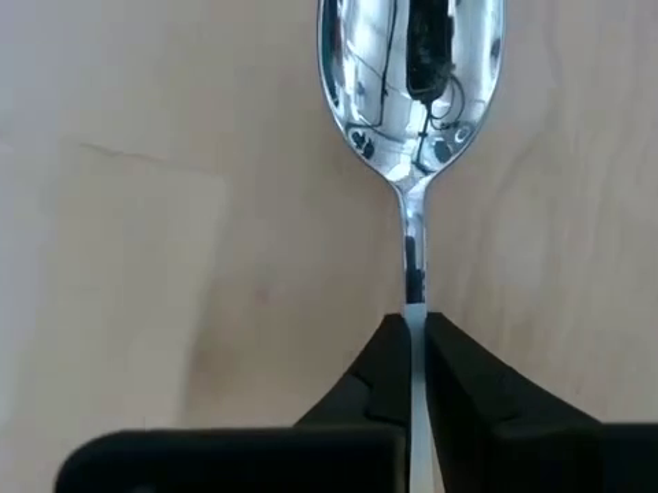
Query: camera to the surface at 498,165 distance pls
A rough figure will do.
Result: approx. 12 cm
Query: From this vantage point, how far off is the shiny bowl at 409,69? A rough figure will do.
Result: approx. 11 cm
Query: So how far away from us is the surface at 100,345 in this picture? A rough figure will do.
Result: approx. 13 cm
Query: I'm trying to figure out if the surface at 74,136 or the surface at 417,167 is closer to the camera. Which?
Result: the surface at 417,167
